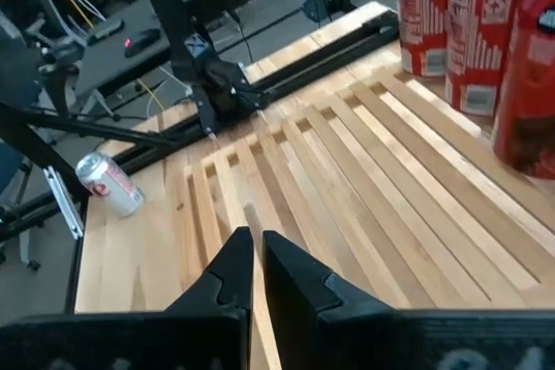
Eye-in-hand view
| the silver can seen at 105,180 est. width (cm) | 6.1 |
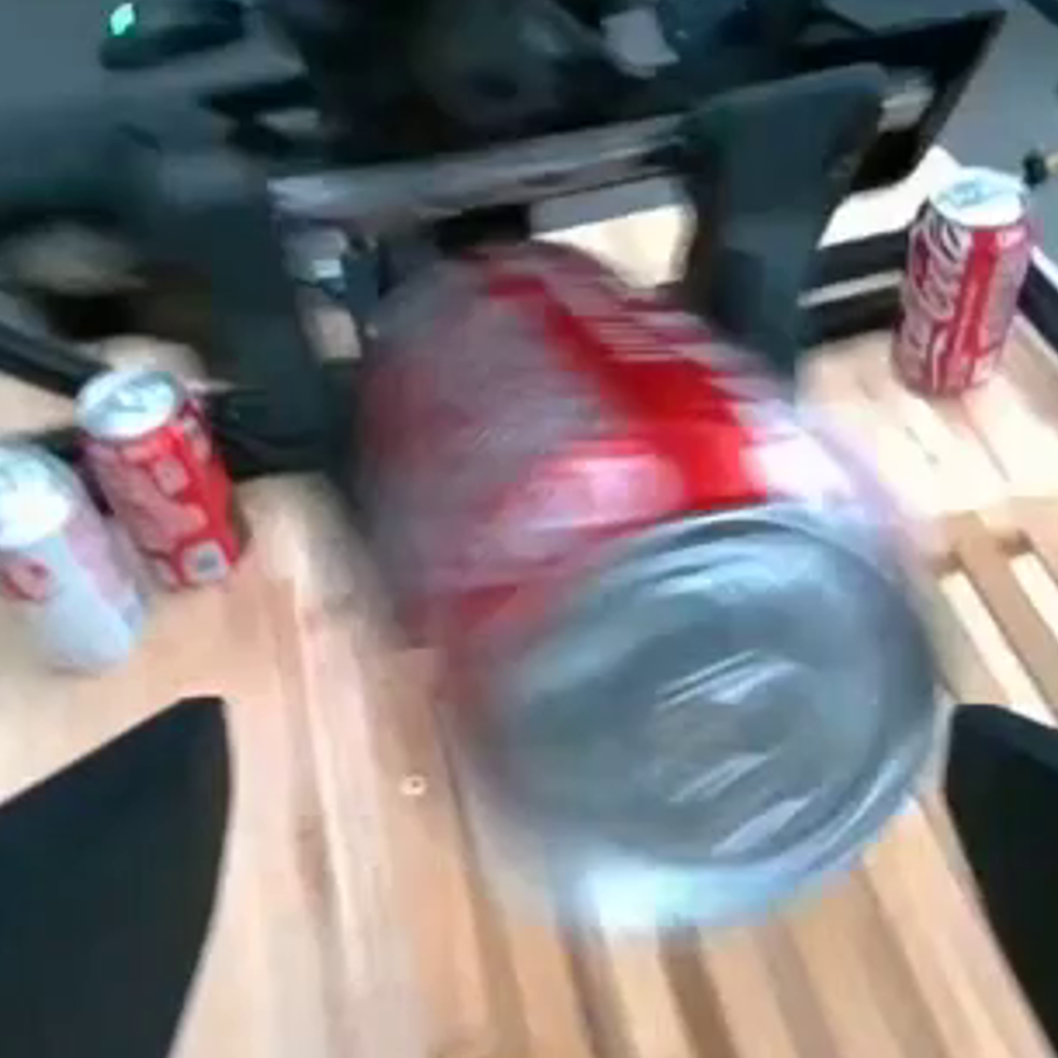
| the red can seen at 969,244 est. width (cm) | 6.1 |
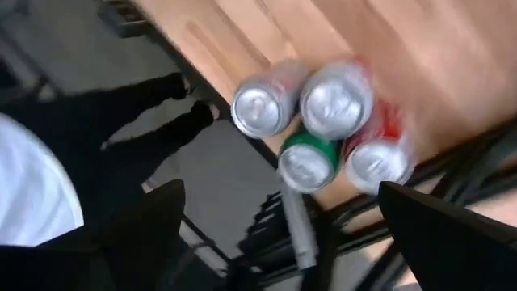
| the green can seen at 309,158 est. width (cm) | 6.0 |
